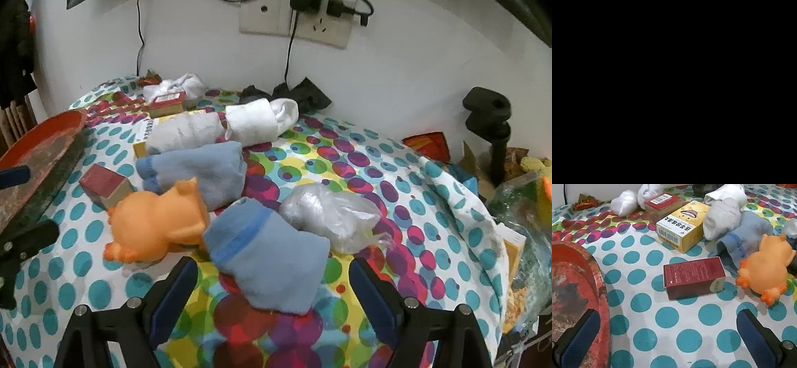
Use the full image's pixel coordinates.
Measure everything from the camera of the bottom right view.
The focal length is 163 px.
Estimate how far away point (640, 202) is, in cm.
28.7
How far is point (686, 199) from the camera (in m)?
0.32
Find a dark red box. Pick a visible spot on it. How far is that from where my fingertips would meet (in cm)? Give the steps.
Where the fingertips would meet: at (668, 305), depth ≈ 13.1 cm
Dark red box: at (694, 277), depth ≈ 15.8 cm
Forward = object depth − fingertip depth = 15.8 − 13.1 = 2.7 cm
Right of the fingertips ≈ 2.6 cm
Down from the fingertips ≈ -2.1 cm
Straight-line distance = √(forward² + right² + down²) = √(2.7² + 2.6² + (-2.1)²) = 4.3 cm
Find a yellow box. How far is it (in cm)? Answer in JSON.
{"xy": [682, 229], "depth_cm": 20.8}
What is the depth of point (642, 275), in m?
0.20
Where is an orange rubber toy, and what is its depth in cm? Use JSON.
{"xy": [767, 266], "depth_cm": 13.6}
